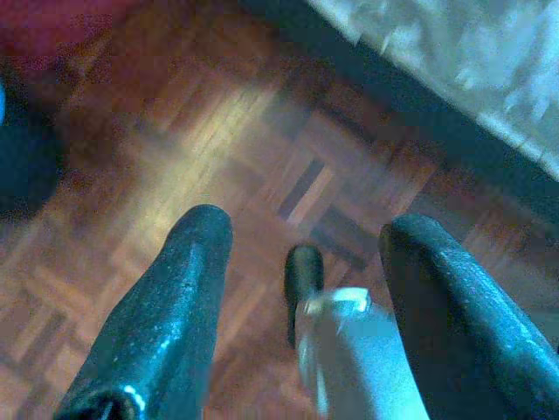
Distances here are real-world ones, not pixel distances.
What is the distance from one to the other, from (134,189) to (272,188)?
259 millimetres

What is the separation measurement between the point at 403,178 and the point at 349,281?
22.3cm

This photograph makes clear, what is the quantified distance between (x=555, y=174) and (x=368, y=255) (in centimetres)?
31.9

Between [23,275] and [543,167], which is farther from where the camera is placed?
[23,275]

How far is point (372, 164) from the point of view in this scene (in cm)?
67.2

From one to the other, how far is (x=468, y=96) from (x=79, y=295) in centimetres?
72.3

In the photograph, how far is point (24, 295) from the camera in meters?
0.66

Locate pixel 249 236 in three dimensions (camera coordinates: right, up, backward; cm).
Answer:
(-5.7, -5.0, -66.7)

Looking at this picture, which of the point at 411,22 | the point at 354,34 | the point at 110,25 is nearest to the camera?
the point at 411,22

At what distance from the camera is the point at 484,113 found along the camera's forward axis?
44.5 cm

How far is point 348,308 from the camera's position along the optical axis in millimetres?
326

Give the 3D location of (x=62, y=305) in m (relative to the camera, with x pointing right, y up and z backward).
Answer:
(-0.410, -0.180, -0.662)

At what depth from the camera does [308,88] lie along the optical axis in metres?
0.66

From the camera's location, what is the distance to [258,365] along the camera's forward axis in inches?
26.37

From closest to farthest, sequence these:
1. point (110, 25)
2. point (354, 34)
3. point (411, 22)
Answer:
point (411, 22)
point (354, 34)
point (110, 25)

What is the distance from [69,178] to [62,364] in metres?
0.35

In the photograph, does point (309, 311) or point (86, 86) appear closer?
point (309, 311)

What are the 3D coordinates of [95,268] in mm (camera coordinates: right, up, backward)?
(-347, -109, -662)

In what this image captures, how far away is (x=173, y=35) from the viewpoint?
0.66 m

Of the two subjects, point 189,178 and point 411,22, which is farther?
point 189,178

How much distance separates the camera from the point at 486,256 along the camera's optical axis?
0.68 meters

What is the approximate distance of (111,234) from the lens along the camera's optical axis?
661mm

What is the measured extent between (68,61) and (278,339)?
655 mm
